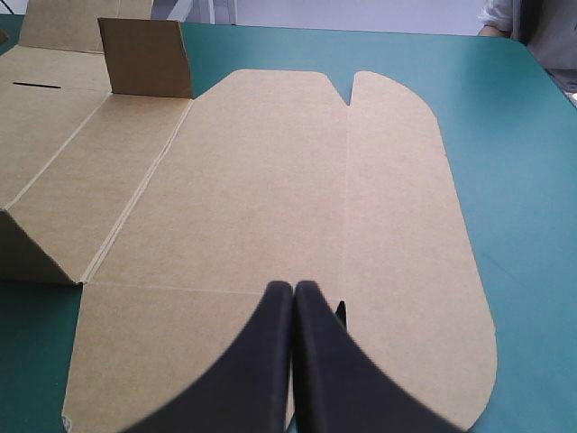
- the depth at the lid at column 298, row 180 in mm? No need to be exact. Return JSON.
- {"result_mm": 415}
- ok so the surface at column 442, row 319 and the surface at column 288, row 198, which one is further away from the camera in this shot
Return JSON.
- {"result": "surface at column 288, row 198"}
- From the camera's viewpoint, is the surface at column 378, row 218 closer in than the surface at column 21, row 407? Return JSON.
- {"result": false}
